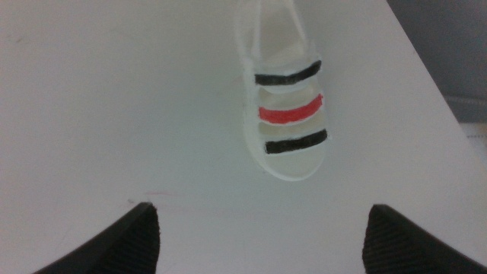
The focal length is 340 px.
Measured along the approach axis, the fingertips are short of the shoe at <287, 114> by 4.7 inches.
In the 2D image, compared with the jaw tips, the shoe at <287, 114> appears higher.
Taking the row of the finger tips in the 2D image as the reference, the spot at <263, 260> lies below it.
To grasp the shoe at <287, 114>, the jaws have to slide right.
